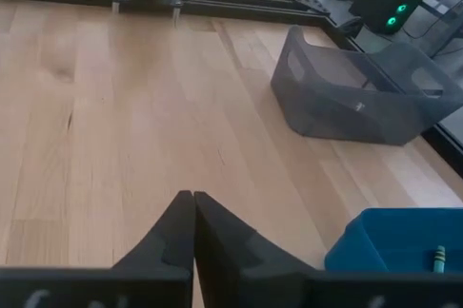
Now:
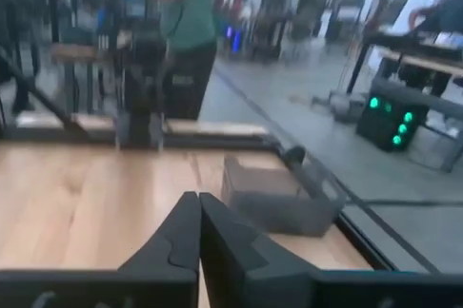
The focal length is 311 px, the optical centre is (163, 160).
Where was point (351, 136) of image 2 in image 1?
[344, 16]
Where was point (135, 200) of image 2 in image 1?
[157, 88]
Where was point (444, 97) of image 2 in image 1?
out of view
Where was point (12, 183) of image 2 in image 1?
out of view
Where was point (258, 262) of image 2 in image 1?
on the gripper
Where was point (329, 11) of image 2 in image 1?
out of view
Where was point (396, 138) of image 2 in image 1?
[392, 21]
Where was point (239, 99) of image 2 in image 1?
out of view
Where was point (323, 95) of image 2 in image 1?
out of view
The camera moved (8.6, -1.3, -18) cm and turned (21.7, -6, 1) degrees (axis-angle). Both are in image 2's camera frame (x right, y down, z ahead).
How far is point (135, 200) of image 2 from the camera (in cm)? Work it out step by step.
Match in image 1: (157, 88)
Lens distortion: small
Without the rotation = (157, 88) rotated by (-21.7, 6, -1) degrees = (190, 207)
Disparity in x = 190 - 135 = 55 px
Pixels from centre = 190 - 163 = 27 px
Depth = (focal length × move right - pixels from centre × move ahead) / disparity = (311 × 8.6 - 27 × (-18)) / 55 = (2674.6 - (-486)) / 55 = 3160.6 / 55 = 57.5 cm
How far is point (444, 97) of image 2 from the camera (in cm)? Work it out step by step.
Match in image 1: out of view, so can't triangulate
Depth ≈ 299.0 cm
